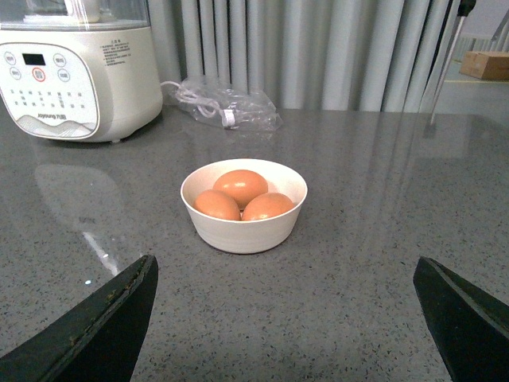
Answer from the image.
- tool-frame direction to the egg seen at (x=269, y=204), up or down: down
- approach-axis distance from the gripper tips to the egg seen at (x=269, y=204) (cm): 16.2
